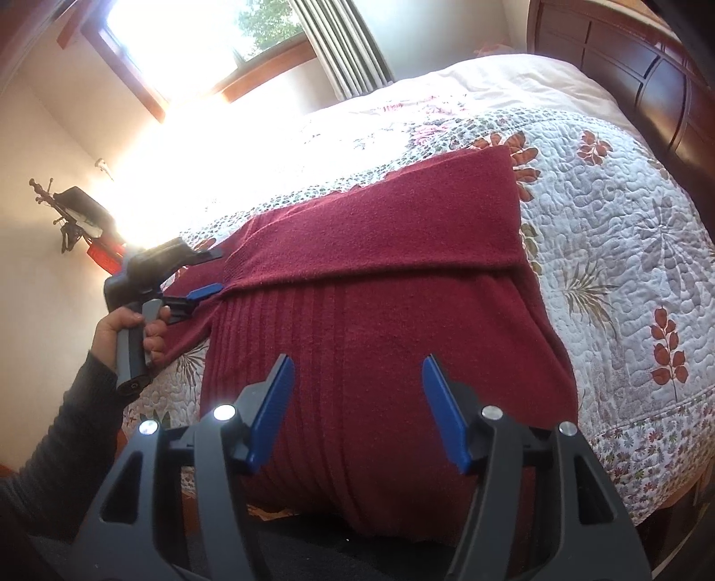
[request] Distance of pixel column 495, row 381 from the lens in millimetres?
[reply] Close to 212 millimetres.
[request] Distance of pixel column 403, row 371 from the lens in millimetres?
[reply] Close to 233 millimetres.
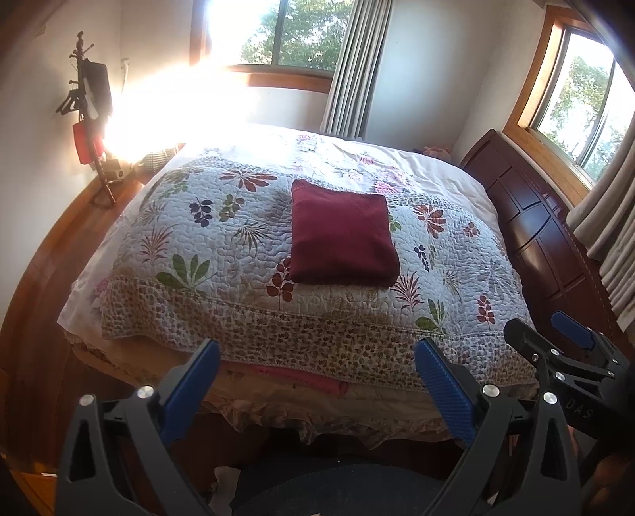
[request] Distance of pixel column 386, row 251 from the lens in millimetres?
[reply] Close to 515 millimetres.
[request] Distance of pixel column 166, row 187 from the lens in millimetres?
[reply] Close to 586 millimetres.
